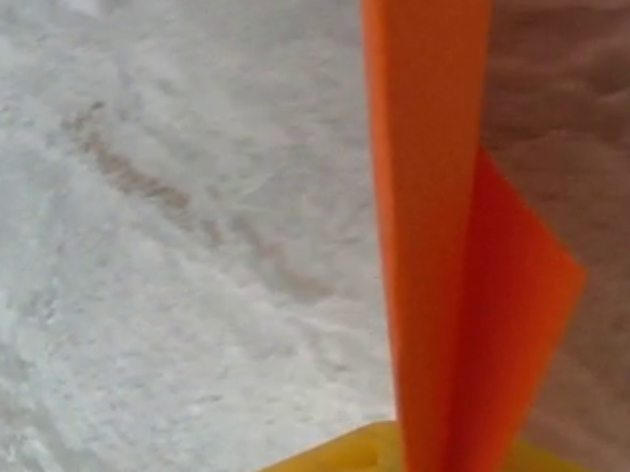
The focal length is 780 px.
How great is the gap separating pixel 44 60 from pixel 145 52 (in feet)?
0.205

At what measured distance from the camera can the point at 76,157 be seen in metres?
0.247

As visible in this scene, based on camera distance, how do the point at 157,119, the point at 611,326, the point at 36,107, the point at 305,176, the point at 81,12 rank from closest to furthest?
1. the point at 611,326
2. the point at 305,176
3. the point at 157,119
4. the point at 81,12
5. the point at 36,107

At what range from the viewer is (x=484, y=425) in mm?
69

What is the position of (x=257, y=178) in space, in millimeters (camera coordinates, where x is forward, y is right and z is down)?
(180, -13, -13)

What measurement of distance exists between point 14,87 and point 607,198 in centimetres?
22.2

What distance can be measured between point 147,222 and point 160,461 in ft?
0.226

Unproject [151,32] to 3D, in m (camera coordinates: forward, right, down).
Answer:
(0.206, -0.043, -0.053)

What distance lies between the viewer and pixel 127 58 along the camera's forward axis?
8.52 inches

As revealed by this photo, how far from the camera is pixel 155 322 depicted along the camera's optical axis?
0.224m

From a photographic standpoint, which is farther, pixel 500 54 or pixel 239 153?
pixel 239 153

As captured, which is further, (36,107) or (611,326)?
(36,107)

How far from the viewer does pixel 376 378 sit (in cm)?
15.9

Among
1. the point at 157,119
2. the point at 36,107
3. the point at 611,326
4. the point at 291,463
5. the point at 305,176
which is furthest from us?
the point at 36,107

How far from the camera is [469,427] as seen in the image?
7.0 centimetres

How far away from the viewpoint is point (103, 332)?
249mm

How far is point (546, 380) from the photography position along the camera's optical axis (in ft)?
0.421

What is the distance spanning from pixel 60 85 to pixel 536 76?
0.568 ft

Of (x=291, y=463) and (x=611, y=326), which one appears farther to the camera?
(x=611, y=326)

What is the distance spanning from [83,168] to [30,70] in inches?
1.80

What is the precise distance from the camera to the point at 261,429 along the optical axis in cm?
19.2

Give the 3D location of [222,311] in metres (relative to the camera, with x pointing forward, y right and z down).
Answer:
(0.198, -0.022, 0.018)
